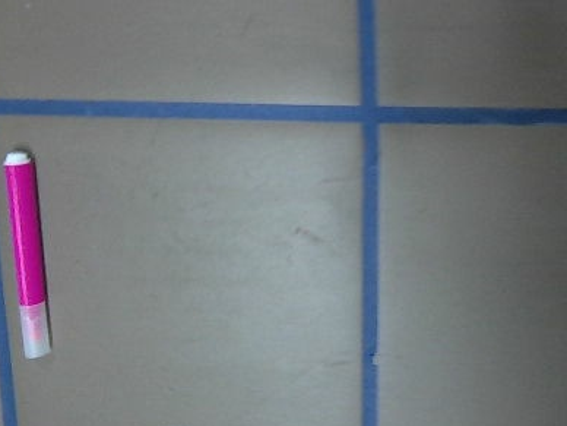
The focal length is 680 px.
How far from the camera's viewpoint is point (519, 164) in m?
0.359

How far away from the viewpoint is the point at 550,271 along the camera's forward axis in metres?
0.370

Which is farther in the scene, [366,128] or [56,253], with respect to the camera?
[56,253]

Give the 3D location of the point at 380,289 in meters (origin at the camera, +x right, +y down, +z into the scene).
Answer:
(0.055, 0.043, 0.384)

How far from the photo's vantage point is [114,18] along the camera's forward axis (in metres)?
0.372

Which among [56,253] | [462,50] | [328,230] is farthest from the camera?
[56,253]

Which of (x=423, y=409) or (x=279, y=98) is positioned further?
(x=423, y=409)

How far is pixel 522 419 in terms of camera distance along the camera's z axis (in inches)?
15.39

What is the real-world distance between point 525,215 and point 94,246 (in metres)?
0.246

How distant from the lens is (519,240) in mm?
368

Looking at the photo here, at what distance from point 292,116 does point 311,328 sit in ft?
0.403

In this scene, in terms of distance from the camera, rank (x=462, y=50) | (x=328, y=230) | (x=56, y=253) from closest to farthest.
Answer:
(x=462, y=50), (x=328, y=230), (x=56, y=253)

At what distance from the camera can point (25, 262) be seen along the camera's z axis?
410mm

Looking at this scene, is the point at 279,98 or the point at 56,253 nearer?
the point at 279,98

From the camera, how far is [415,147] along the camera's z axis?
0.363 m

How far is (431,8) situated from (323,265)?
15.2 cm

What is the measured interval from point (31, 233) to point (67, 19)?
4.91 inches

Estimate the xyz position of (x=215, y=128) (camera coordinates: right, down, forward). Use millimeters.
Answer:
(-37, -47, 377)

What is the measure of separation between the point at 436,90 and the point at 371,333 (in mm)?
143

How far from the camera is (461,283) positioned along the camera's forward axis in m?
0.377

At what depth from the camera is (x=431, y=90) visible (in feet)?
1.166

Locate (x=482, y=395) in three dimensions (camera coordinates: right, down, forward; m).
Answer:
(0.117, 0.107, 0.391)

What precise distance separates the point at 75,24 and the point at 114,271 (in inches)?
5.53
